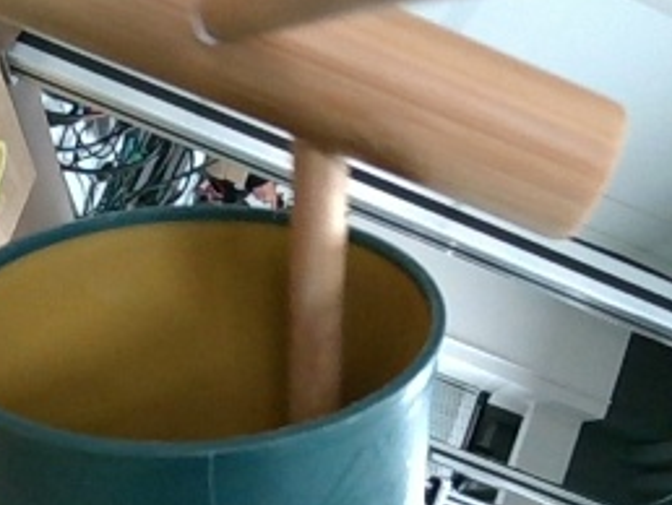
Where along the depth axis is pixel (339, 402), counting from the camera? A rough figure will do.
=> 19 cm
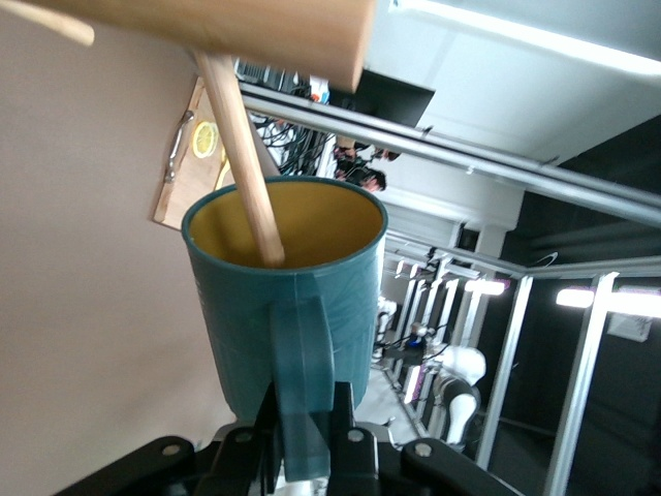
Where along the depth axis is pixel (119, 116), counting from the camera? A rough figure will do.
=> 47 cm
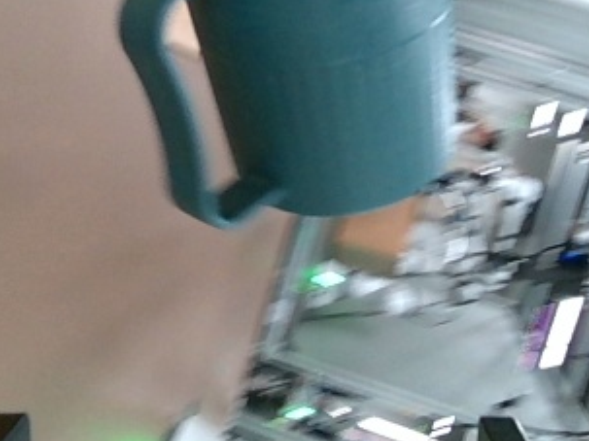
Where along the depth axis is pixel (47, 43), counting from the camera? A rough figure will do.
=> 54 cm
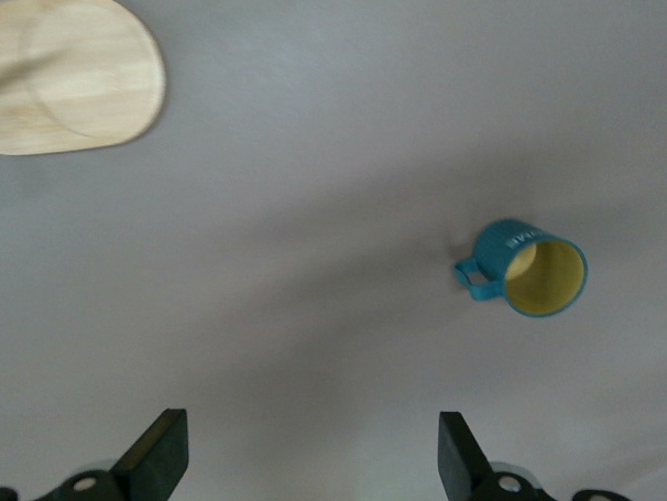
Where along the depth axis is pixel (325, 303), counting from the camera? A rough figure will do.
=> 50 cm
